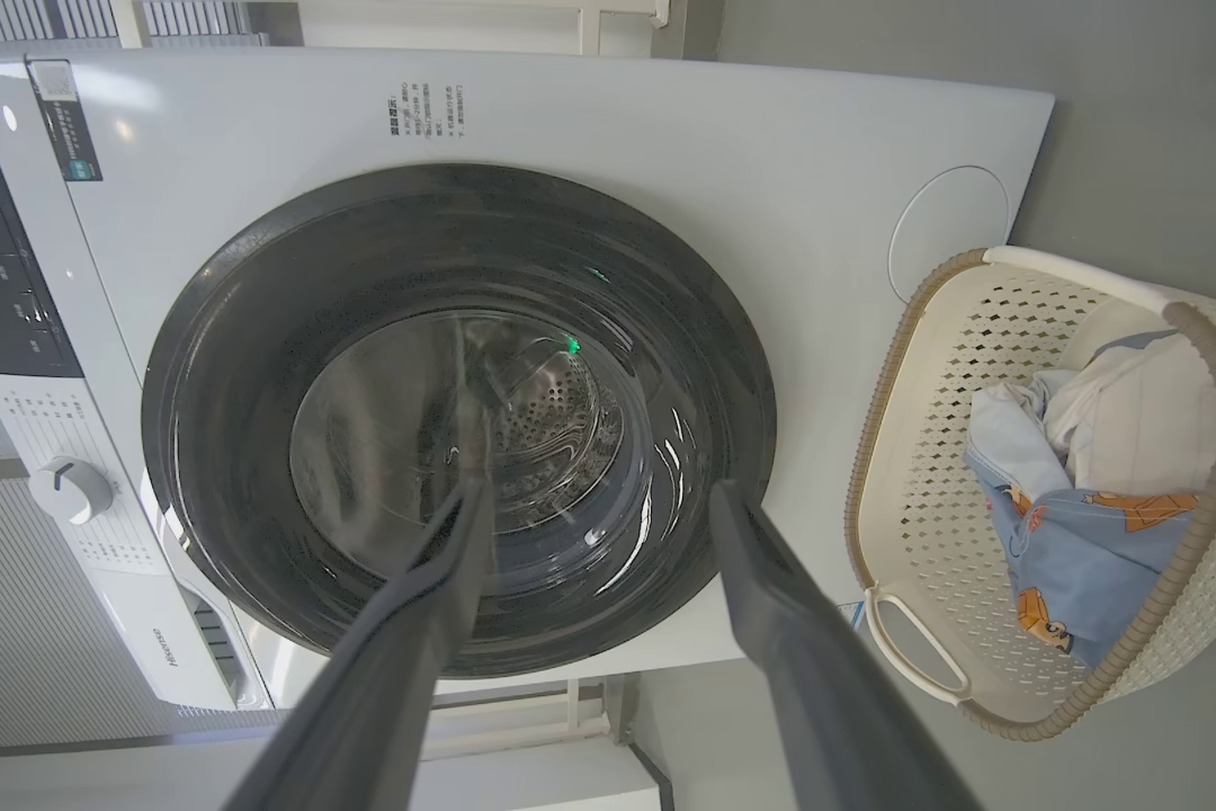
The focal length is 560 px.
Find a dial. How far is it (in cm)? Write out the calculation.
Pixel: (71, 491)
Opposite edges: (51, 459), (91, 518)
Size in pixels = sqrt((91 - 51)^2 + (518 - 459)^2) = 71 px
Actual size ≈ 5.2 cm
Depth = focal length * actual size / size in pixels = 560 * 5.2 / 71 = 41.0 cm
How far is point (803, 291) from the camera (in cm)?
41.9
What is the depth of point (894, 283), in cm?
42.8
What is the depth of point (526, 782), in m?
1.47
